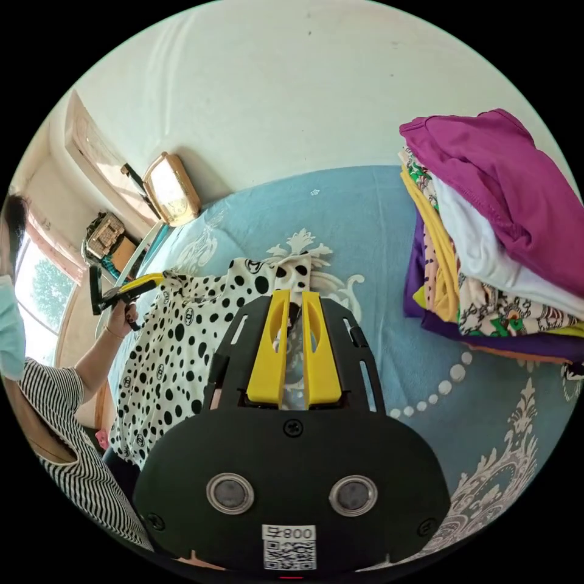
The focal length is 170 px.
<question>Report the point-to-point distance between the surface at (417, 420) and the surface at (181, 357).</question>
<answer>Around 345 mm.</answer>
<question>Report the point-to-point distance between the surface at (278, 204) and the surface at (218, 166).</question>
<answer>Around 350 mm.</answer>
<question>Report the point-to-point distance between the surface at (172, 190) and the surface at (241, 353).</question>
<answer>Around 832 mm.</answer>
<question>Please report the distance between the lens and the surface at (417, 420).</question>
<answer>Around 108 mm.</answer>
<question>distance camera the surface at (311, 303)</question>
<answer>Around 106 mm.</answer>
